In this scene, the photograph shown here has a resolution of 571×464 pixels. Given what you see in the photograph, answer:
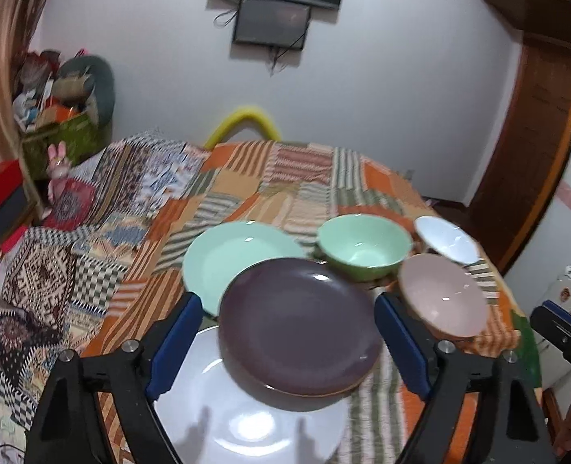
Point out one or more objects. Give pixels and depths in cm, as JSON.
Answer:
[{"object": "white bowl", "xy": [445, 238], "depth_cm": 44.5}, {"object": "mint plate", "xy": [227, 258], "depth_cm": 37.7}, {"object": "purple plate", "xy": [296, 321], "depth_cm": 28.2}, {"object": "white plate", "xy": [248, 424], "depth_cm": 19.6}, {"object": "pink bowl", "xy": [443, 299], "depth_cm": 32.5}, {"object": "green bowl", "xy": [364, 245], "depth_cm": 41.5}]

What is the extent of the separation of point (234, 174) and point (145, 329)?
0.529 metres

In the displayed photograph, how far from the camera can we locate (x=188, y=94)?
1242 millimetres

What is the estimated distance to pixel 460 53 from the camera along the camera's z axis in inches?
45.60

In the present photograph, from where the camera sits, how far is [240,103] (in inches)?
52.43

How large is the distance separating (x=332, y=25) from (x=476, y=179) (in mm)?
1873

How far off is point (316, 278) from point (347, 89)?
4.721ft

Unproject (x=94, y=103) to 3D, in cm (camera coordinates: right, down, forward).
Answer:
(-109.5, -72.2, 96.5)

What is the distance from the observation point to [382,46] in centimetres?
117.4

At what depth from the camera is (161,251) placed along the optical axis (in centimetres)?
42.5

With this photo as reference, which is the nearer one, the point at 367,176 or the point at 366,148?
the point at 367,176

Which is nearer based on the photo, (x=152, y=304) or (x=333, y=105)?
(x=152, y=304)

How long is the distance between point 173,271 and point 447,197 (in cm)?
239.7

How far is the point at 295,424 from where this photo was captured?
201mm

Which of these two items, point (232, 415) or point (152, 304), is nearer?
point (232, 415)

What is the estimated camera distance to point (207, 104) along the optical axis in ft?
4.281

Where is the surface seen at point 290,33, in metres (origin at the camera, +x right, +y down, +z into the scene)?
(0.020, -1.081, 1.045)

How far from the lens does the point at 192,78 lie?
1.188 m
